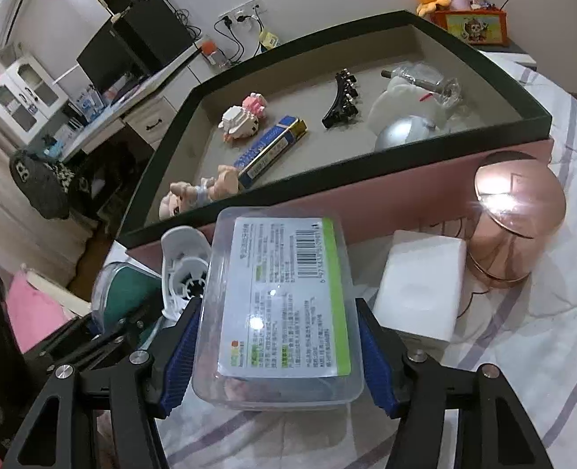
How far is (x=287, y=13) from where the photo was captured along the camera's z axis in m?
0.987

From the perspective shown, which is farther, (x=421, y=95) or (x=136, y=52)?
(x=136, y=52)

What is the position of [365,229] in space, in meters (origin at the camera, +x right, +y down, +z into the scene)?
(0.042, -0.003, 0.146)

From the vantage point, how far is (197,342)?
0.285 feet

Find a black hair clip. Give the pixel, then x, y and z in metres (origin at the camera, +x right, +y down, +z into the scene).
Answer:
(341,102), at (0.047, -0.114, 0.214)

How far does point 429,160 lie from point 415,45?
0.228 m

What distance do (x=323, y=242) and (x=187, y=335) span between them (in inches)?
2.57

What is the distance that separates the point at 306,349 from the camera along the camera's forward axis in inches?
3.33

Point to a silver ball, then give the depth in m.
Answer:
[403,132], 0.123 m

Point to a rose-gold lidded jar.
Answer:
(516, 215)

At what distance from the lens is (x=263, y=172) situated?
221 mm

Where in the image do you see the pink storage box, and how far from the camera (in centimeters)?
(414, 196), 12.2 centimeters

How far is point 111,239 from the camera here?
1860 mm

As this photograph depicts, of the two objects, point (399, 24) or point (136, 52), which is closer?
point (399, 24)

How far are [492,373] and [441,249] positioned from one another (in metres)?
0.065

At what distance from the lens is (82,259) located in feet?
6.455

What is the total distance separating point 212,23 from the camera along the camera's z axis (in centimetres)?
106.8

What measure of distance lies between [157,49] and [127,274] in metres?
1.269

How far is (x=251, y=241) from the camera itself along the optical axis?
0.112 meters

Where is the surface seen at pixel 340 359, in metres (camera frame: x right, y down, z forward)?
(0.017, 0.041, 0.083)

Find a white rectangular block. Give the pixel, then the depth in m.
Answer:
(420, 286), 0.109 m

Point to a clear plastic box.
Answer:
(282, 307)
